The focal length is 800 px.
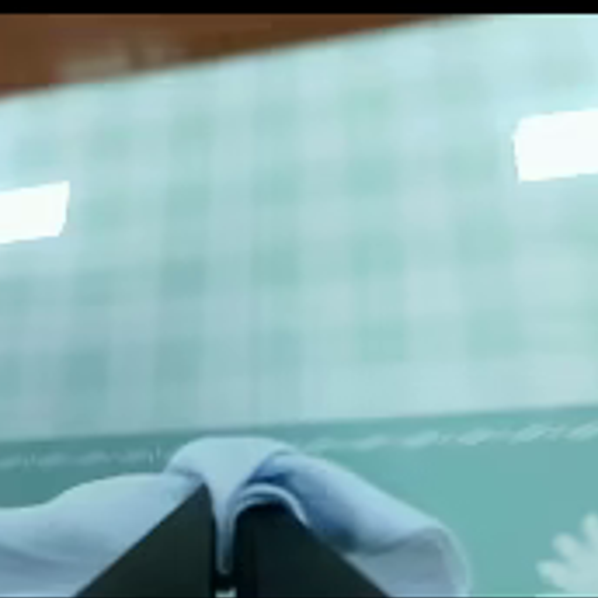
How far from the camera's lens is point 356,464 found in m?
0.564

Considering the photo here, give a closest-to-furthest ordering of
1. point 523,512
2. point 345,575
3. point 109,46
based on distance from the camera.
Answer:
point 345,575 < point 523,512 < point 109,46

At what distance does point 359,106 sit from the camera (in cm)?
72.3

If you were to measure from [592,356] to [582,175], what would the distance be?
0.153 metres

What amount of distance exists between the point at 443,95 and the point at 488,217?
0.423ft

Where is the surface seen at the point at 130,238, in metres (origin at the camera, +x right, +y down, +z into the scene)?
(-0.150, -0.054, 0.702)

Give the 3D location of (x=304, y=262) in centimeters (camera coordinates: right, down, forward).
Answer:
(0.4, -3.0, 65.6)

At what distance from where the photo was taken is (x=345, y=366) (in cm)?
60.3

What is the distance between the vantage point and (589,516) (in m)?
0.521

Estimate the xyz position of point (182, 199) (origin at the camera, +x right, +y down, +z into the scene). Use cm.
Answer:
(-10.4, -8.9, 71.4)

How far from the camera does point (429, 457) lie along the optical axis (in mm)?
557

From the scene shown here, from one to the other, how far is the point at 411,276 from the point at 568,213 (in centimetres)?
12.5

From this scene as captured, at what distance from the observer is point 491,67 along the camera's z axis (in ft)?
2.342

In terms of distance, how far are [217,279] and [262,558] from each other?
0.519m

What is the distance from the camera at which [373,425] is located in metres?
0.575

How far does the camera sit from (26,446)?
0.615m

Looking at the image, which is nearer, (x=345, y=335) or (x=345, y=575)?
(x=345, y=575)

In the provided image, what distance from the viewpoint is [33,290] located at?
0.690 metres

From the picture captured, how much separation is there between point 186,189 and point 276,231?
10.0cm

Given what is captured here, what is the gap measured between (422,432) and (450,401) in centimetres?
3.1

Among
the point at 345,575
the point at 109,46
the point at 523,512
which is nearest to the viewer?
the point at 345,575

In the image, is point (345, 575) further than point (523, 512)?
No

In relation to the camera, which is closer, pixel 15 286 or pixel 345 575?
pixel 345 575
